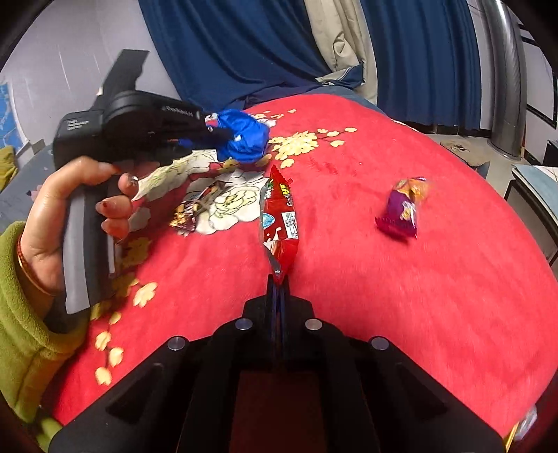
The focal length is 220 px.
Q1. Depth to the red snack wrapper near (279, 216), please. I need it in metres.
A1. It's 0.137m away.

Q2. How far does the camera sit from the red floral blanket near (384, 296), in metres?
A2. Roughly 0.103m from the viewpoint.

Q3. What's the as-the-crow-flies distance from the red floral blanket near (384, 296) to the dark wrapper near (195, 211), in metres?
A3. Best guess: 0.167m.

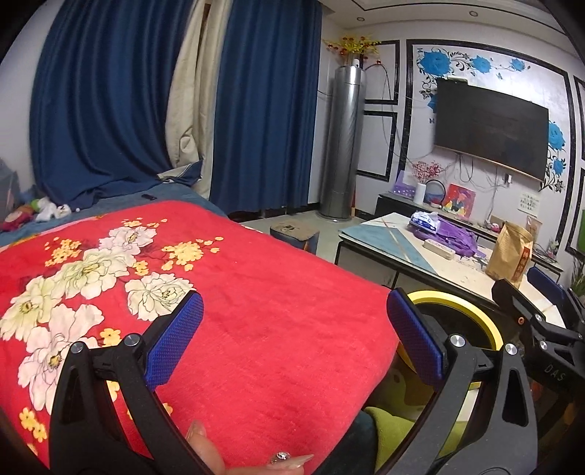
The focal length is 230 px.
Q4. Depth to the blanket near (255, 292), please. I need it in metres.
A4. It's 0.313m away.

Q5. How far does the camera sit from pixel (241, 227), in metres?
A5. Roughly 0.527m from the viewpoint.

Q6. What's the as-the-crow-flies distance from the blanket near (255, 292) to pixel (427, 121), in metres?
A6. Best guess: 2.444m.

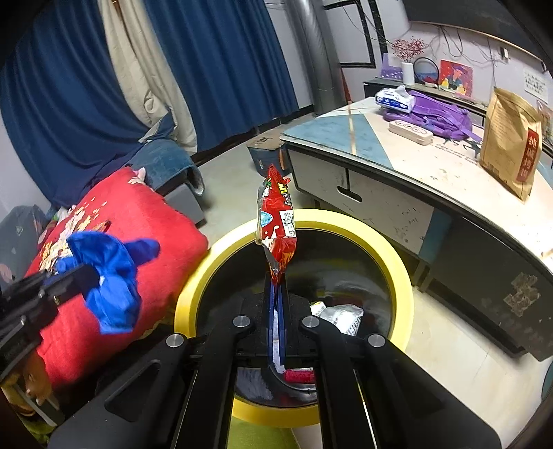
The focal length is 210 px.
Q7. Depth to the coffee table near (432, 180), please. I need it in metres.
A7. It's 0.392m away.

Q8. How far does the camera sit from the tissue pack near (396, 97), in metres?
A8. Roughly 0.611m from the viewpoint.

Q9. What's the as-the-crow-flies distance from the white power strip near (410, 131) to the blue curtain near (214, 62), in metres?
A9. Best guess: 1.765m.

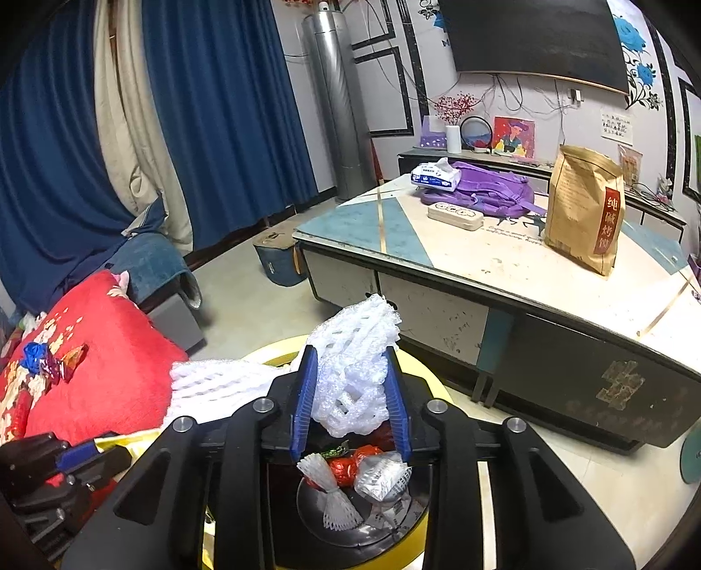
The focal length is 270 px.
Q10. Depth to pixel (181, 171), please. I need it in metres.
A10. It's 1.482m away.

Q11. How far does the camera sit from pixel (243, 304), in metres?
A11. Roughly 1.321m from the viewpoint.

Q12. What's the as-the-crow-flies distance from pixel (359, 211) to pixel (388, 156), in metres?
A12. Best guess: 1.683m.

